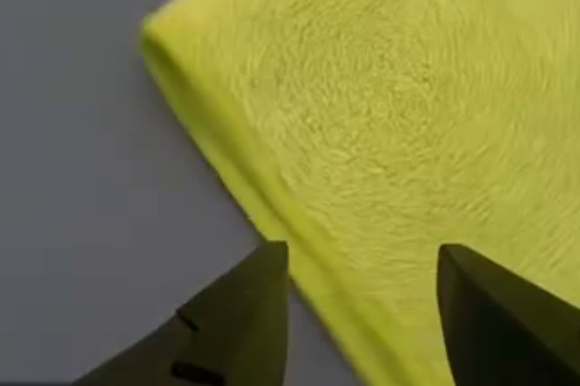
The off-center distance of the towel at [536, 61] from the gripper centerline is 6.3 centimetres right.
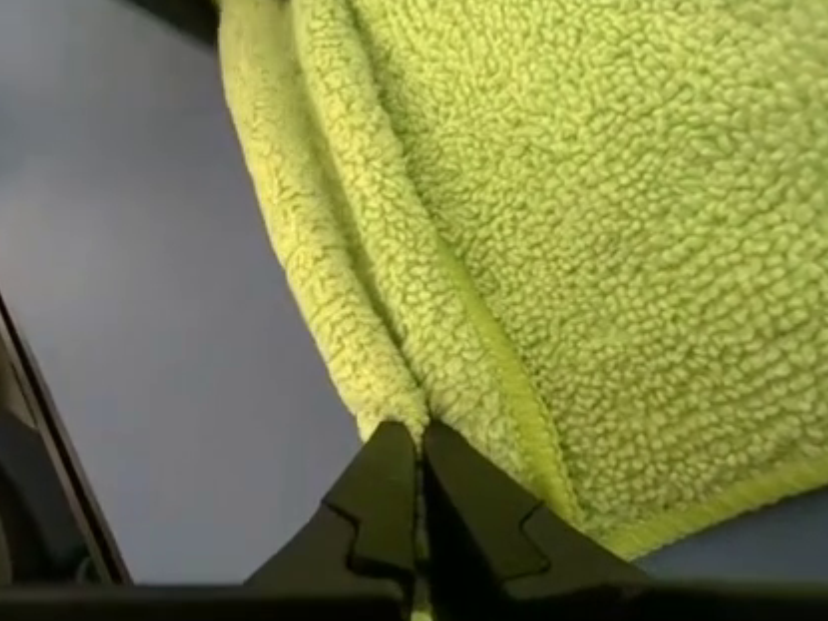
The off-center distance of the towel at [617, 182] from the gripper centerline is 3.2 centimetres right.
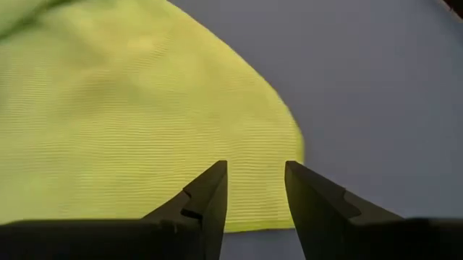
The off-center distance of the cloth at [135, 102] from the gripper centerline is 8.6 centimetres left.
